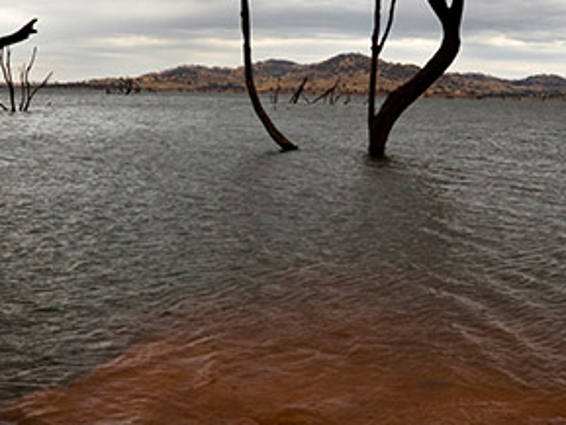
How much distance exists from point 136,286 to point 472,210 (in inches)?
383

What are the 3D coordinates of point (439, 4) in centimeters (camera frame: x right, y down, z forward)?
(544, -722, 2253)

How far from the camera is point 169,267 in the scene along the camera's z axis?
10.8 m

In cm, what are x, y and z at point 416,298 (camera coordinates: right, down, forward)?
(183, 115, 925)

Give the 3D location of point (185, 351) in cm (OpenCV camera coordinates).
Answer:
(-103, 145, 724)

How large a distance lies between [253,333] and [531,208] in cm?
1138

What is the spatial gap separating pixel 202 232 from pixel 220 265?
270 cm

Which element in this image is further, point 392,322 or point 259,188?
point 259,188

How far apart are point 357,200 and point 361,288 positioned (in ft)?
27.4

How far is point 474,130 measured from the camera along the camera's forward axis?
5614 cm

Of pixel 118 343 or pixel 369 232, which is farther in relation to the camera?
pixel 369 232

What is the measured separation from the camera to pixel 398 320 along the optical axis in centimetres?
831

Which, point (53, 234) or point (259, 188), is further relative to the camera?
point (259, 188)

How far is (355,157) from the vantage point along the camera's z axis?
30022 millimetres

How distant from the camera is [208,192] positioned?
749 inches

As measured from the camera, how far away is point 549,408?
5889mm

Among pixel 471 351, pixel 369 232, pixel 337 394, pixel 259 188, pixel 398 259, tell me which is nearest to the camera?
pixel 337 394

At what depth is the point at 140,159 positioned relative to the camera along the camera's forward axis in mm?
28222

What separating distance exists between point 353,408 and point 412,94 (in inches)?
848

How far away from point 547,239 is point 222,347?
27.2ft

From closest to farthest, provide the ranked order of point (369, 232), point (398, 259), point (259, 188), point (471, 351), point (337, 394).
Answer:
point (337, 394), point (471, 351), point (398, 259), point (369, 232), point (259, 188)

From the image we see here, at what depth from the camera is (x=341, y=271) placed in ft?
35.4

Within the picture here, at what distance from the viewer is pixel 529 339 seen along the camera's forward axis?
7687mm
